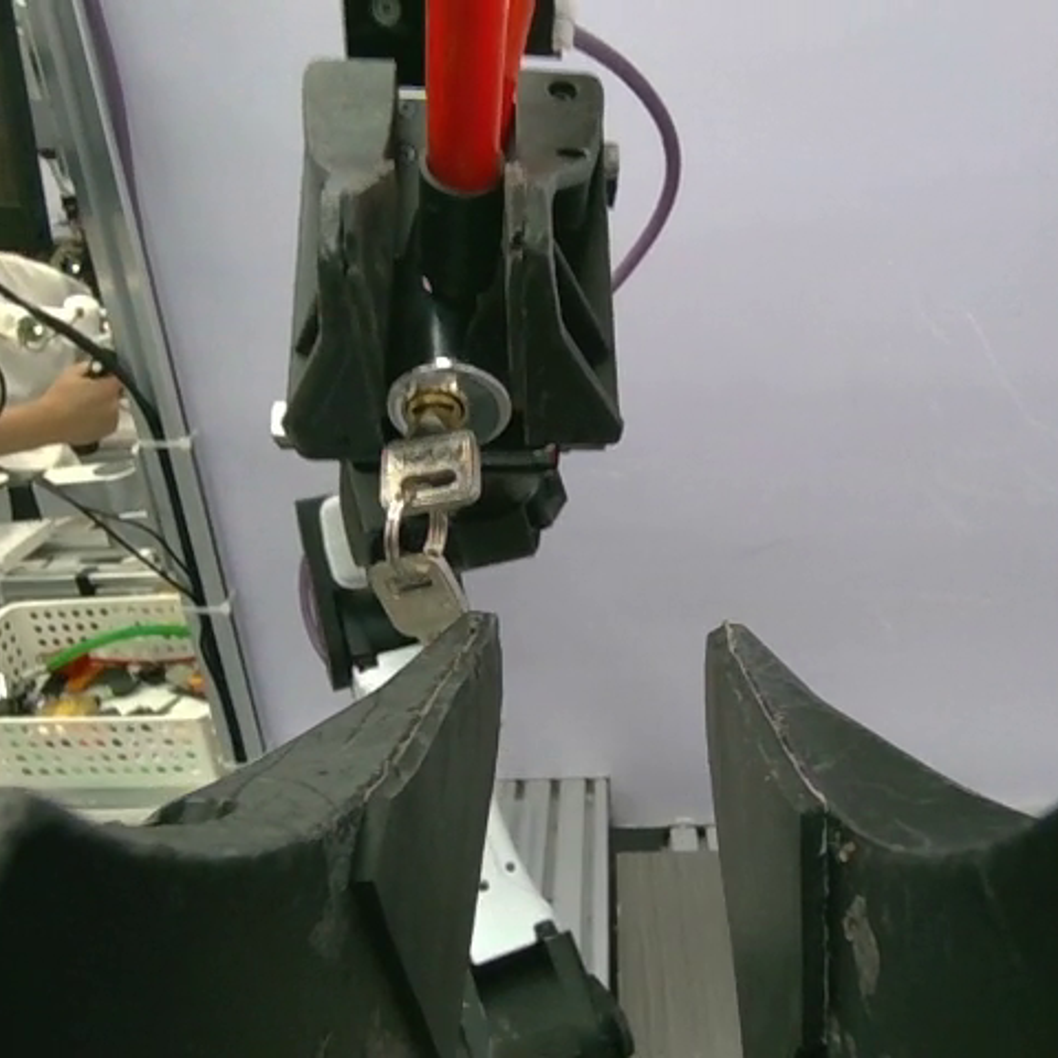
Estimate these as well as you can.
(1) How much distance separates the camera from the key at <430, 463>? No need to be exact.
Solution: 7 in.
